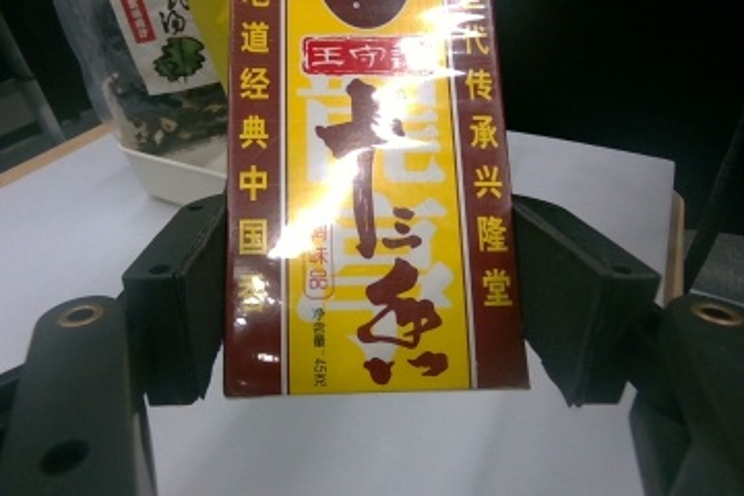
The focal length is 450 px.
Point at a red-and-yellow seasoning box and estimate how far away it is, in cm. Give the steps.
Location: (373, 288)
Endpoints: (228, 198), (509, 198)
Size in pixels = 509 − 228 = 281 px
Real size ≈ 5.3 cm
Distance = focal length × real size ÷ size in pixels = 450 × 5.3 ÷ 281 = 8.5 cm
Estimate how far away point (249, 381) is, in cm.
7.8
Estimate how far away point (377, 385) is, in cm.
7.9
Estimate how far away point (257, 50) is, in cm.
8.9
